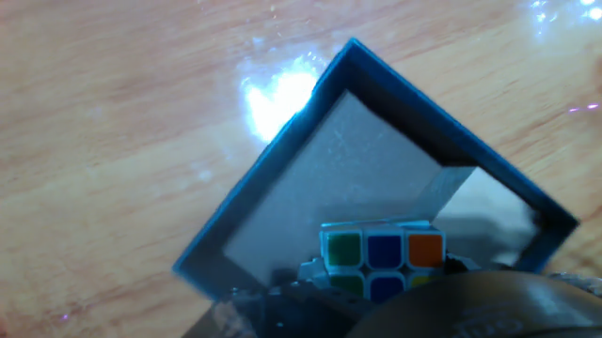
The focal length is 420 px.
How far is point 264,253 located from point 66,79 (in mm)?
176

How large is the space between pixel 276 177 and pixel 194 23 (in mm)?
116

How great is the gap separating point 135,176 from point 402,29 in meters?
0.202

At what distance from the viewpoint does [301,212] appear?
0.928ft

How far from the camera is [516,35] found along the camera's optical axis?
0.915 feet

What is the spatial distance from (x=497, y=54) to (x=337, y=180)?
0.133 meters

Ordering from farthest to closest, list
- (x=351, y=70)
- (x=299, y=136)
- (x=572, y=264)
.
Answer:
1. (x=572, y=264)
2. (x=299, y=136)
3. (x=351, y=70)

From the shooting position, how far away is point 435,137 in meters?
0.249

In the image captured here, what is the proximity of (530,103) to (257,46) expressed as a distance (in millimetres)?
184

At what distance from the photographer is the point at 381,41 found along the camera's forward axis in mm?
281

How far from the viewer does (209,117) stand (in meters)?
0.285

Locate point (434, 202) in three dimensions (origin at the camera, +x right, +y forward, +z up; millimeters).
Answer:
(74, 250, -18)

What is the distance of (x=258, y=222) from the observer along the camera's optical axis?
0.931ft

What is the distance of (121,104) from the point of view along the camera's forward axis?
0.938 feet

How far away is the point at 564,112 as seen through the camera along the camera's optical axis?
281mm

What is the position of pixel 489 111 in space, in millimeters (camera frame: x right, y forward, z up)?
(120, 281, 40)

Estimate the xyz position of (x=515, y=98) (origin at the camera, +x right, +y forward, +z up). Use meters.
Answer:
(0.137, 0.281, 0.048)

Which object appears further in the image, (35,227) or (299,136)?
(35,227)

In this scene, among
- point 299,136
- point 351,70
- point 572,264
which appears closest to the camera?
point 351,70

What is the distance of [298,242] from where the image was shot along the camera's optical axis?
11.17 inches

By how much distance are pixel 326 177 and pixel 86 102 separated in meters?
0.169

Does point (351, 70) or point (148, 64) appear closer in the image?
point (351, 70)

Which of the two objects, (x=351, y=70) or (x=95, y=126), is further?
(x=95, y=126)
